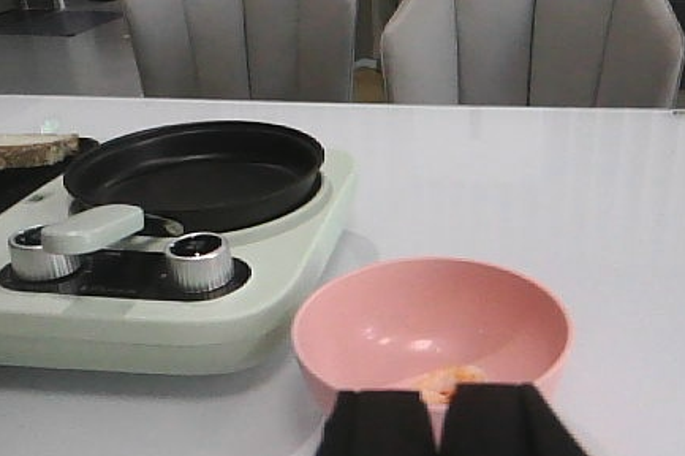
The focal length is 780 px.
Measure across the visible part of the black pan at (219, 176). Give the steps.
True size ≈ 16.1 cm
Edges: (64, 176), (318, 176)
Apparent size = 318 − 64 = 254 px
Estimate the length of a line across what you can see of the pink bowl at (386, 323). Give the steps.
True size ≈ 13.0 cm
Edges: (293, 338), (568, 322)
Apparent size = √((568 − 293)² + (338 − 322)²) = 275 px
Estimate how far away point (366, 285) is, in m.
0.41
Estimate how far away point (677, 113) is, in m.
0.86
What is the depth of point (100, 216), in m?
0.40
